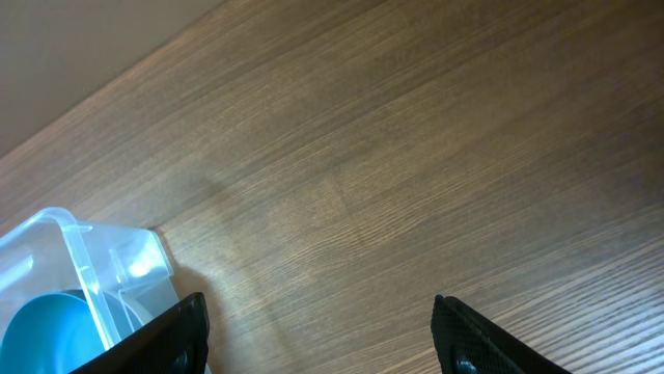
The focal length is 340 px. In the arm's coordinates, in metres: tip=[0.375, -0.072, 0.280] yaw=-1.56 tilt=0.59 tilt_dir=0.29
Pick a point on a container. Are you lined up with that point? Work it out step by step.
Container: at (102, 256)
Going straight down, the gripper lands at: (376, 251)
Gap right in the image ≈ -0.267 m
Gap up in the image ≈ -0.005 m
Image right, in the arm's axes = (cos(yaw), sin(yaw)) = (cos(-1.56), sin(-1.56)) = (0.011, -1.000)
Image up, in the arm's axes = (-sin(yaw), cos(yaw)) = (1.000, 0.011)
Move = gap right × image right + gap up × image up = -0.267 × (0.011, -1.000) + (-0.005) × (1.000, 0.011) = (-0.008, 0.267) m
New position = tip + move = (0.375, -0.072) + (-0.008, 0.267) = (0.367, 0.195) m
Distance to move = √((-0.008)² + 0.267²) = 0.267 m
Lined up (within 0.02 m)? 0.267 ≥ 0.02, so no
